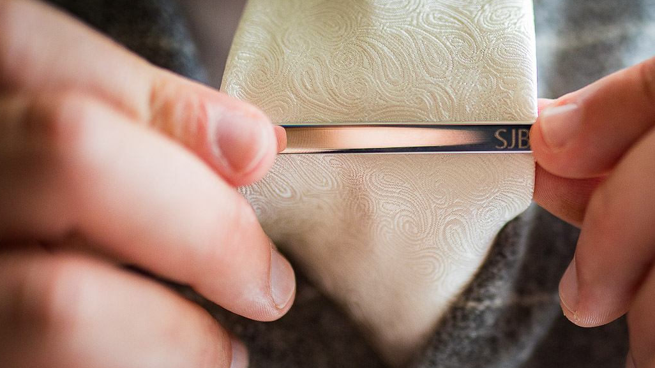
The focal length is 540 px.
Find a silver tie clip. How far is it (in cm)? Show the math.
Position in the image: (409, 138)
Edge pixels: (287, 139), (528, 138)
Size in pixels = √((528 - 287)² + (139 - 138)²) = 241 px
True size ≈ 4.6 cm
Distance = focal length × true size / size in pixels = 540 × 4.6 / 241 = 10.3 cm
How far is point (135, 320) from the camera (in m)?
0.081
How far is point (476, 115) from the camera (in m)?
0.102
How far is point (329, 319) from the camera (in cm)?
13.3
